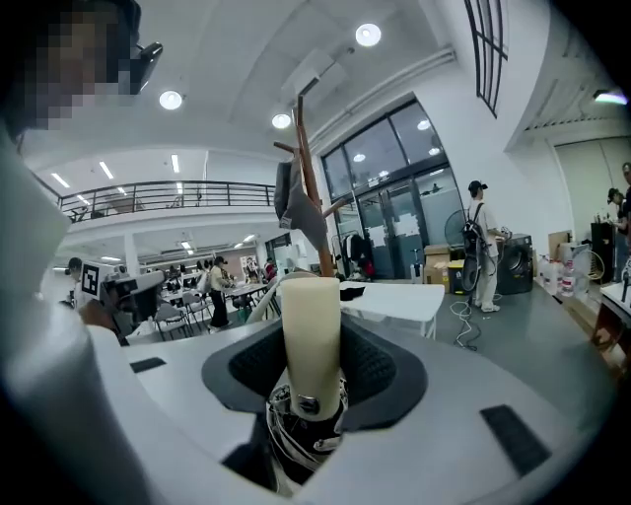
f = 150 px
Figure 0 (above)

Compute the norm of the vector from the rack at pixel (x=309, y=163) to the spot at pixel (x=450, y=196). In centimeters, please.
The distance is about 369 cm.
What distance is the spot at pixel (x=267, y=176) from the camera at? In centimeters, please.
The depth is 509 cm.
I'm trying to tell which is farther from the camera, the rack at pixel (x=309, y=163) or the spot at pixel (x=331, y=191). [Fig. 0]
I'd go with the spot at pixel (x=331, y=191).
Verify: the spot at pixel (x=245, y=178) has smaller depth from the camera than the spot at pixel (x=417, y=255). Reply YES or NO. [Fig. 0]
NO
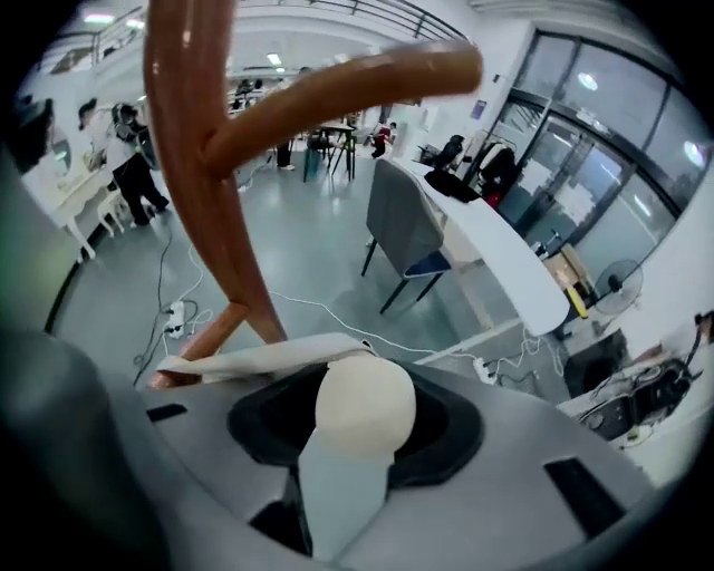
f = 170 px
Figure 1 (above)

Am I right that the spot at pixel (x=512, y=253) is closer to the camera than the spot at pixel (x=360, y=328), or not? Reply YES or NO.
YES
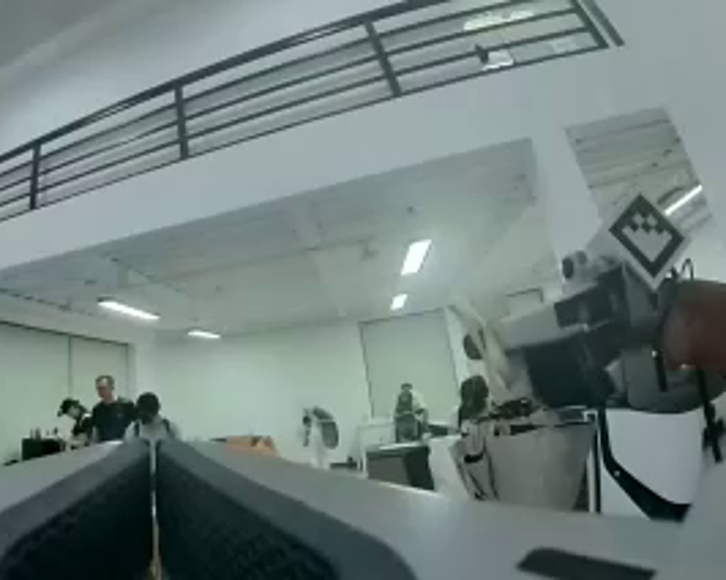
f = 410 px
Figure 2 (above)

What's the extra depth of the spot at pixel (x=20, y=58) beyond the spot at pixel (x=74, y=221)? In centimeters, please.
49 cm farther.
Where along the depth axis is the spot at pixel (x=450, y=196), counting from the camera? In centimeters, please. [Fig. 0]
Its depth is about 246 cm.
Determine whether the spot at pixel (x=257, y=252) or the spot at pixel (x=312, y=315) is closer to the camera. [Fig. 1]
The spot at pixel (x=312, y=315) is in front.
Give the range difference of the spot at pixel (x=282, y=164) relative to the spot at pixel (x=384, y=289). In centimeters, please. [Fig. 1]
Roughly 108 cm.
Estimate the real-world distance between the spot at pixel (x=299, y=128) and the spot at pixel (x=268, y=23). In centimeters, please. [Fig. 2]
About 137 cm, straight-line.
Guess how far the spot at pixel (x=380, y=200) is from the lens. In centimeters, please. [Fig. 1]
The camera is 66 cm from the spot at pixel (x=380, y=200).
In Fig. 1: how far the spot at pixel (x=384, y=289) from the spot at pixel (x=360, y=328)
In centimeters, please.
They're about 37 cm apart.
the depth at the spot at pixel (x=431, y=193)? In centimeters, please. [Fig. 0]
Somewhere near 275 cm.
